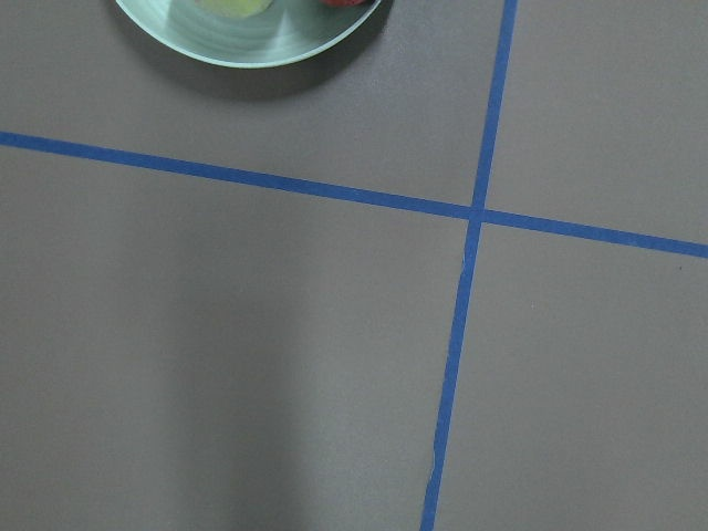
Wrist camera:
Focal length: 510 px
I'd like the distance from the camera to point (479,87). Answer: 0.393 m.
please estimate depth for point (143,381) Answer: 0.384 m.
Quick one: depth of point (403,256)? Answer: 0.391 m.
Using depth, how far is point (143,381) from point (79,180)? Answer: 0.158 m.
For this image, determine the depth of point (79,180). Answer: 0.382 m.
